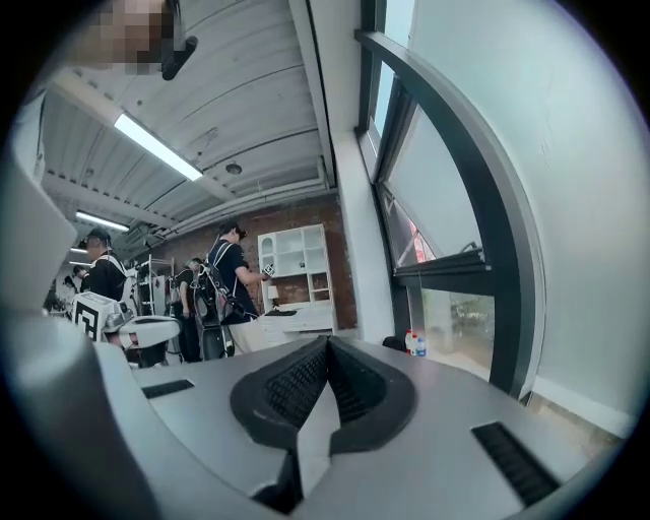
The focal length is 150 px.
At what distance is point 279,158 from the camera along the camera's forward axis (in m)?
1.928

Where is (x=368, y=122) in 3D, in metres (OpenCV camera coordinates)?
(0.406, -1.373, 1.205)

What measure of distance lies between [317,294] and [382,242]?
4.550 ft

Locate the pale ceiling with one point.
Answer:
[254,92]

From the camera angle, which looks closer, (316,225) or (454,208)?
(454,208)

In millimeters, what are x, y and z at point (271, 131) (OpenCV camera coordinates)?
(-672, -1531, 1459)

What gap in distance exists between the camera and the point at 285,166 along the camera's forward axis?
82.33 inches

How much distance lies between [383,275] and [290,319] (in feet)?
3.689

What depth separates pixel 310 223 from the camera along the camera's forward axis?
7.940 feet

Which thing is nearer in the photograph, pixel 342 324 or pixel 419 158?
pixel 419 158

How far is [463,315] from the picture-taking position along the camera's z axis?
49.6cm

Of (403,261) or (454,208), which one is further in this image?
(403,261)

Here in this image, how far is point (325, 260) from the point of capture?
2.086m

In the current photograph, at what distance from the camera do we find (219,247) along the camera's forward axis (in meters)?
1.083

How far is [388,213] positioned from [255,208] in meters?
2.299

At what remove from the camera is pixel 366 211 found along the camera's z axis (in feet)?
3.948

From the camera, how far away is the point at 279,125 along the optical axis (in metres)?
1.402

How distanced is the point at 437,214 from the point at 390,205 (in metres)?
0.509
